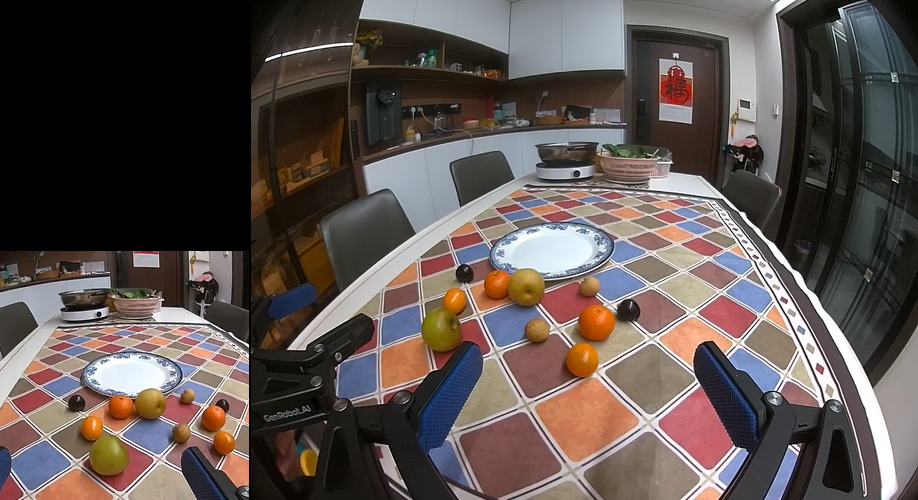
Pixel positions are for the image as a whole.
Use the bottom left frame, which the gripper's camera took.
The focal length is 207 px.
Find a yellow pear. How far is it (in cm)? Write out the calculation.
Location: (150, 403)
Endpoints: (134, 403), (166, 403)
Apparent span = 166 - 134 = 32 px
Real span ≈ 5.0 cm
Depth = focal length × real span / apparent span = 207 × 5.0 / 32 = 32.3 cm
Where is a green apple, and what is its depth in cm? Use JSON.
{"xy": [108, 455], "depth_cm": 21.9}
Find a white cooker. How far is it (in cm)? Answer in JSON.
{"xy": [85, 309], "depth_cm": 93.5}
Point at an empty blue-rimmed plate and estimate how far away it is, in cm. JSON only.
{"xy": [162, 361], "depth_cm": 48.1}
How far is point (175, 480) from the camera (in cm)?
22.0
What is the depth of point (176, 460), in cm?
24.7
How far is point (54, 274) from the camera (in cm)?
195.2
